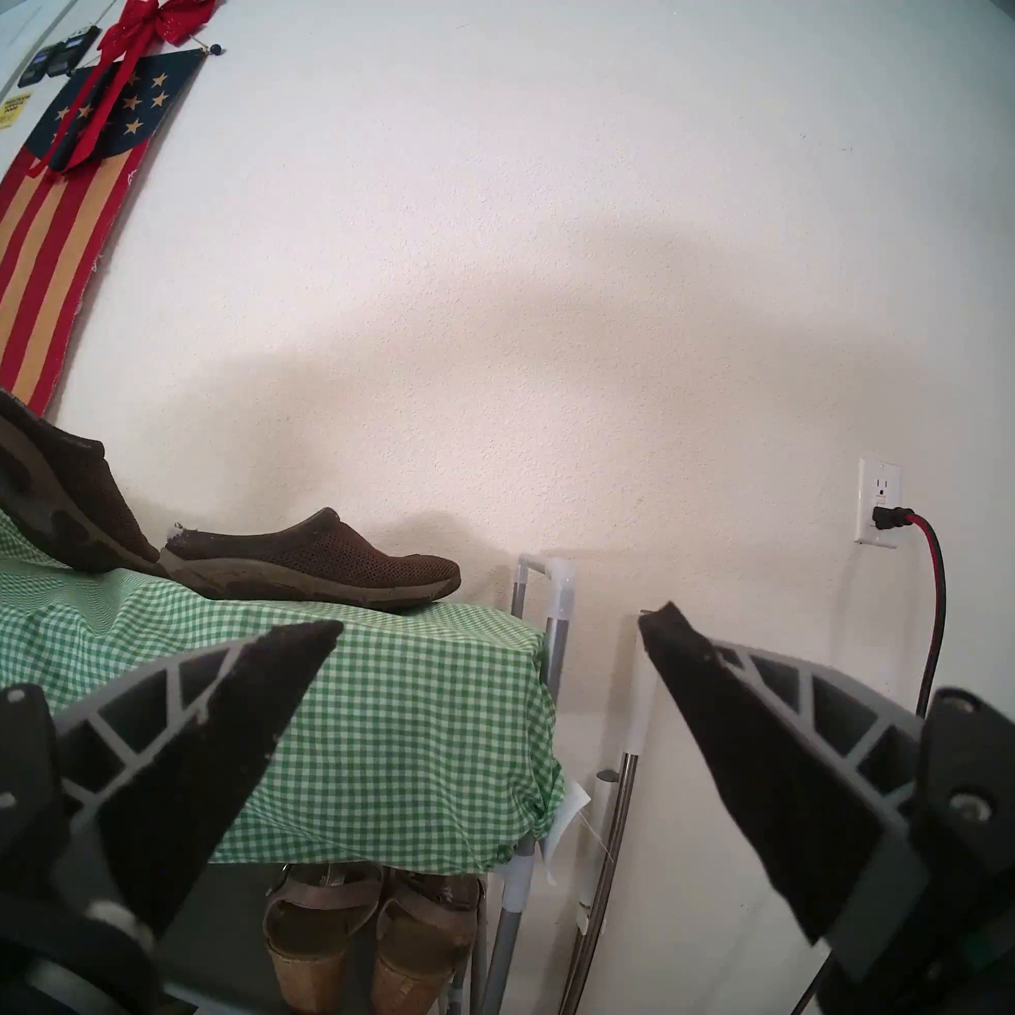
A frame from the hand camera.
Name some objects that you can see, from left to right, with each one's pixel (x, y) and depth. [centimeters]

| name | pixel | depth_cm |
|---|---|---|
| brown sandal | [311, 918] | 29.9 |
| brown sandal | [426, 925] | 29.9 |
| metal pole | [517, 880] | 26.4 |
| metal pole | [556, 630] | 28.0 |
| white paper tag | [575, 797] | 27.8 |
| white electrical outlet | [880, 484] | 60.7 |
| red black power cord | [883, 519] | 58.1 |

